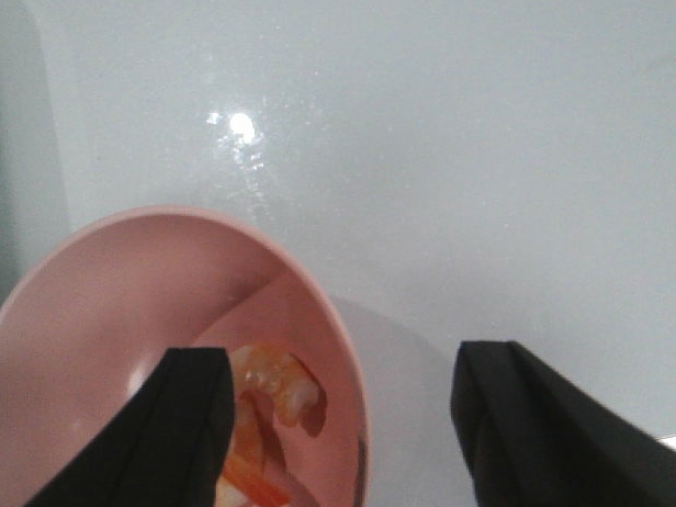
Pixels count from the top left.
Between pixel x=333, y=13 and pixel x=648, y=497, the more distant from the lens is pixel x=333, y=13.
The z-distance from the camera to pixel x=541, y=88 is 20.4 cm.
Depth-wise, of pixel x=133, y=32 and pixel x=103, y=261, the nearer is pixel x=103, y=261.
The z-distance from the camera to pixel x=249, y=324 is 20.3 cm.
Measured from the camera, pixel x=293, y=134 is 22.7 cm away.
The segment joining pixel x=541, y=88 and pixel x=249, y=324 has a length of 14.1 cm.
